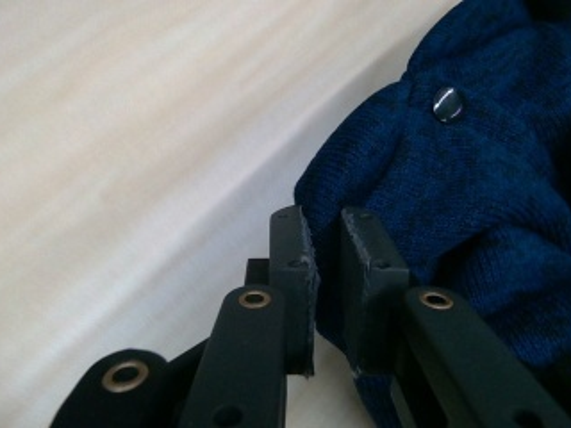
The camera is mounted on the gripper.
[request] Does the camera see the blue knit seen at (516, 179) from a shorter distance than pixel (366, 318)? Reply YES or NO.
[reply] NO.
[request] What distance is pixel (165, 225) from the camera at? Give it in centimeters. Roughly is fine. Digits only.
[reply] 19
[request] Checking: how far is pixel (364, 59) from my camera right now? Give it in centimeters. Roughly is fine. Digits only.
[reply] 24
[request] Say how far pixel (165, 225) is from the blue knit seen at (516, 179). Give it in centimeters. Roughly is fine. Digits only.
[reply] 15
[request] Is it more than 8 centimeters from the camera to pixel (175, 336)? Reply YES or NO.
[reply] YES.
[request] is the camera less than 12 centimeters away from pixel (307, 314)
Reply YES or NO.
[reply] YES.
